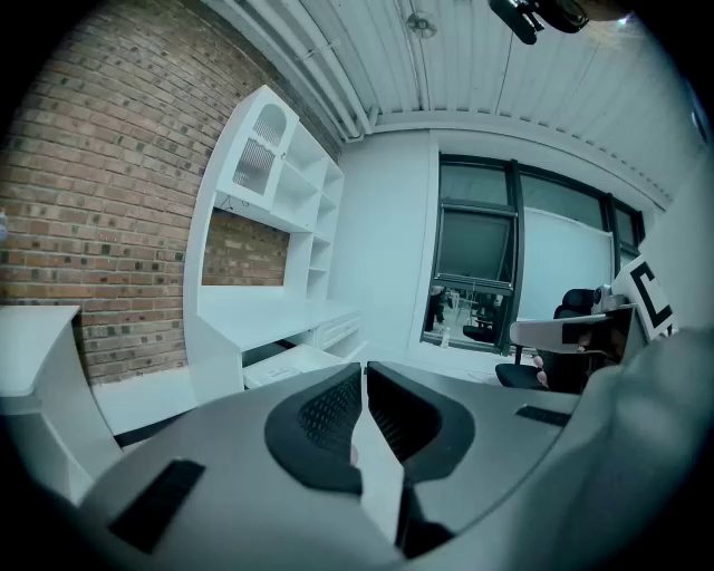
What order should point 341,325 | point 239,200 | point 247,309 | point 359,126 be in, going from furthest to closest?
point 359,126, point 341,325, point 247,309, point 239,200

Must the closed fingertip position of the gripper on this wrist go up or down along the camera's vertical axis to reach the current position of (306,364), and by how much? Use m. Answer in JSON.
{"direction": "down", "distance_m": 0.321}

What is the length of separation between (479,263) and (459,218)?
528 millimetres

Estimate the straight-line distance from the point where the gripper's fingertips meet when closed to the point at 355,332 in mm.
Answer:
1193

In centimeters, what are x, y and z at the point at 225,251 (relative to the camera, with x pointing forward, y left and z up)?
(83.4, 77.9, 18.6)

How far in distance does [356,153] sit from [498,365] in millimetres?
2466

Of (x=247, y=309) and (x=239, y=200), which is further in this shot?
(x=247, y=309)

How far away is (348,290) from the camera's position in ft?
5.31

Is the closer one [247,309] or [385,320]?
[247,309]

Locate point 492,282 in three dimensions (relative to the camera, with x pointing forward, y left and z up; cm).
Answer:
(141.0, -133.1, 0.3)

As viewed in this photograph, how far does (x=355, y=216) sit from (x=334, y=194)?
32.5 cm

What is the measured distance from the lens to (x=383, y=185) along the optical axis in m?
1.54

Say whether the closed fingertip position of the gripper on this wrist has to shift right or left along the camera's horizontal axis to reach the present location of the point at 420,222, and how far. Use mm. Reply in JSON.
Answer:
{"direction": "right", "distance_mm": 556}

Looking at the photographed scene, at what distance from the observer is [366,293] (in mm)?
1567

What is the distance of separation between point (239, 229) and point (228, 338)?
77.6 centimetres

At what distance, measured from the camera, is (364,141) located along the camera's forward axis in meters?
1.61

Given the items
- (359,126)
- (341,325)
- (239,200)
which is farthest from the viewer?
(359,126)

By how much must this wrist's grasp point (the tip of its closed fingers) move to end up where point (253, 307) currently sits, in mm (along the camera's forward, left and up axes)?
(646, 527, -68)

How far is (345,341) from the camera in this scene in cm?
125.2

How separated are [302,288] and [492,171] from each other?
237.1 cm

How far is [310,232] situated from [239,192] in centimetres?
58.3

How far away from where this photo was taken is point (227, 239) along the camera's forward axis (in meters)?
0.83

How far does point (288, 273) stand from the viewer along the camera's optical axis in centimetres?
119.9

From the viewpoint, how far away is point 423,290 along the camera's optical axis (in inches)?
55.80

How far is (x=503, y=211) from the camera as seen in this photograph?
1.36 m

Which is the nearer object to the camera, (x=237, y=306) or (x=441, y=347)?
(x=237, y=306)

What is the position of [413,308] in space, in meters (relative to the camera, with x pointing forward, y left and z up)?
(1.442, -0.489, -0.226)
